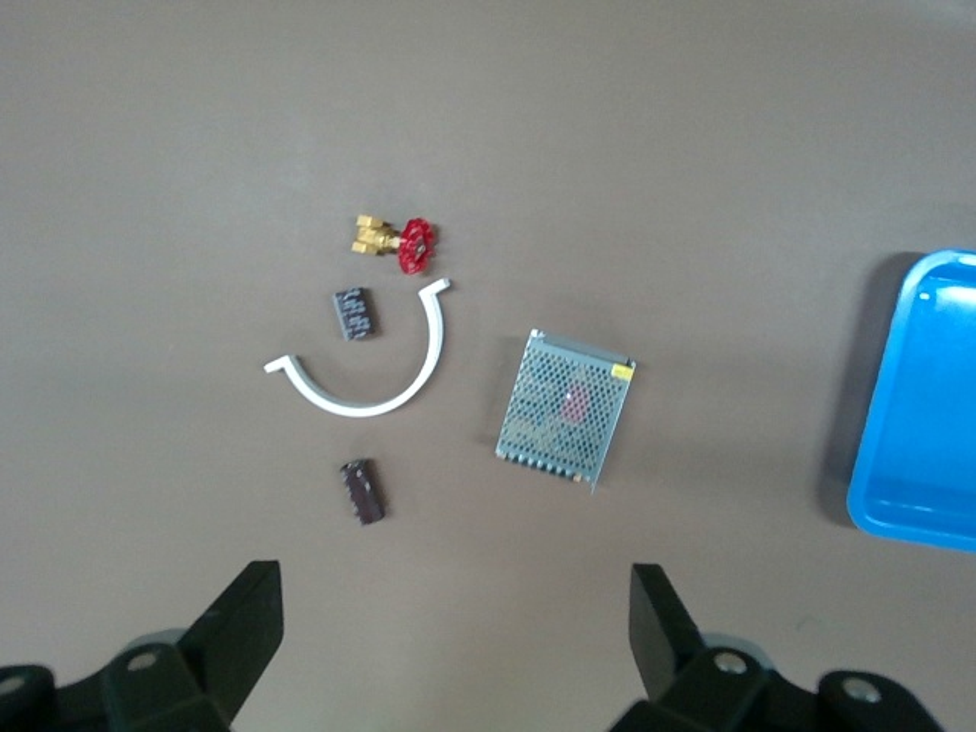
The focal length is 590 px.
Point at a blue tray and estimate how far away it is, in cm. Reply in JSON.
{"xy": [921, 412], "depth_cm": 54.8}
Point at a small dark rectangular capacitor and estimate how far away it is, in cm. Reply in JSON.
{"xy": [362, 493], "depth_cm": 59.3}
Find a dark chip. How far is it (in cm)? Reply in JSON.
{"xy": [356, 311], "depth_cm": 56.1}
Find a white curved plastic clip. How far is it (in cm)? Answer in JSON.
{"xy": [383, 401], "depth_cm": 59.6}
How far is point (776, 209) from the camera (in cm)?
53.4
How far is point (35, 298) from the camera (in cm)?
61.3
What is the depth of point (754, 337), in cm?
55.4
